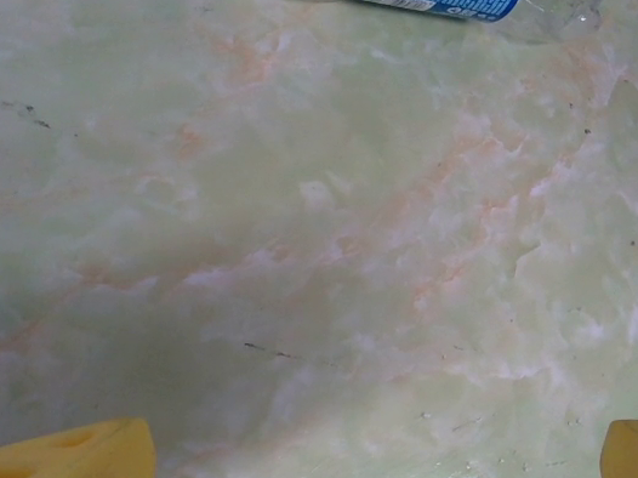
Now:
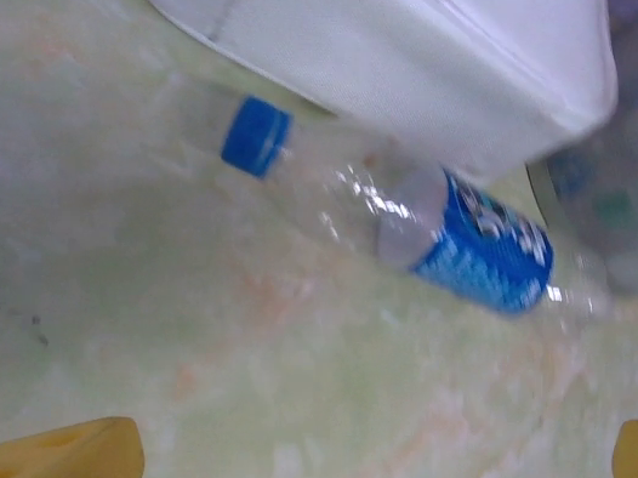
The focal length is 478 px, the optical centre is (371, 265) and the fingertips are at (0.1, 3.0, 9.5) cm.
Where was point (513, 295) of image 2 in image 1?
out of view
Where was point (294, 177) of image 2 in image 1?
out of view
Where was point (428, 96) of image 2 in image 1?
out of view
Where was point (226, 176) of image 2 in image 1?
out of view
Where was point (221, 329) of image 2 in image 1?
[209, 90]
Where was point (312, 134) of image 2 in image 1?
out of view
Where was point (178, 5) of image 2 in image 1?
out of view
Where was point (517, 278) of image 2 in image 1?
out of view
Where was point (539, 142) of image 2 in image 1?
out of view
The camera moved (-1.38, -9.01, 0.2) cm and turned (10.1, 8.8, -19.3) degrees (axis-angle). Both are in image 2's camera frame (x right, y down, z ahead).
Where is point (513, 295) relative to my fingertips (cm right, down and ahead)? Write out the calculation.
In image 1: out of view, so can't triangulate
Depth by eye ≈ 24.4 cm
Right of the camera = (x − centre x) × depth / focal length = (513 − 371) × 24.4 / 478 = 7.2 cm
Down from the camera = (y − centre y) × depth / focal length = (295 − 265) × 24.4 / 478 = 1.5 cm
Offset = (right, down, depth) − fingertips = (7.2, 1.5, 24.4) − (0.1, 3.0, 9.5) = (7.1, -1.5, 14.9) cm
Between the fingers? no
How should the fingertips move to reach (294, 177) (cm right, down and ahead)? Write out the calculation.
In image 1: out of view, so can't triangulate
Depth by eye ≈ 21.0 cm
Right of the camera = (x − centre x) × depth / focal length = (294 − 371) × 21.0 / 478 = -3.4 cm
Down from the camera = (y − centre y) × depth / focal length = (177 − 265) × 21.0 / 478 = -3.9 cm
Offset = (right, down, depth) − fingertips = (-3.4, -3.9, 21.0) − (0.1, 3.0, 9.5) = (-3.5, -6.9, 11.5) cm
Between the fingers? no
